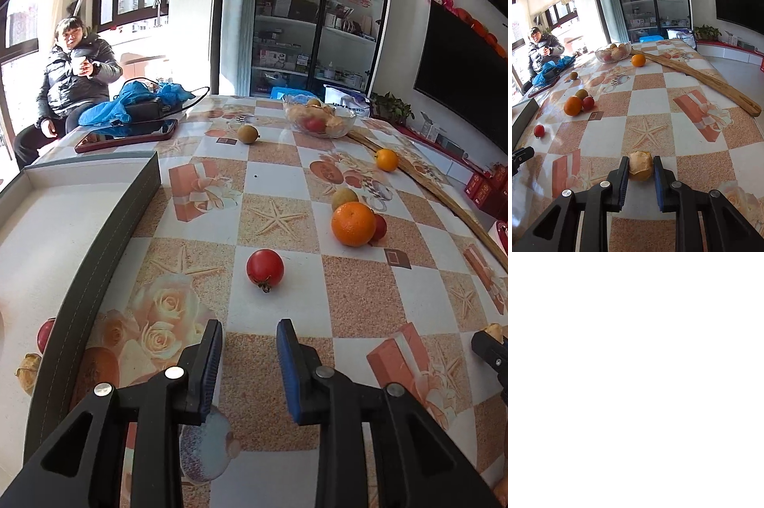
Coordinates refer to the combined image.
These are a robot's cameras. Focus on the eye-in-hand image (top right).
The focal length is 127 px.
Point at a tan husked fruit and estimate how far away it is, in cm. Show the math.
Pixel: (641, 165)
Endpoints: (640, 150), (641, 181)
Size in pixels = sqrt((641 - 640)^2 + (181 - 150)^2) = 31 px
Physical size ≈ 2.6 cm
Distance from the camera = focal length * physical size / size in pixels = 127 * 2.6 / 31 = 10.7 cm
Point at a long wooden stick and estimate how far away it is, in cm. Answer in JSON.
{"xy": [697, 77], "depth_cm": 21.2}
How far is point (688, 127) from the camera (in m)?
0.152
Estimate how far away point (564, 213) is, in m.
0.043
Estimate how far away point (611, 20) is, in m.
1.043
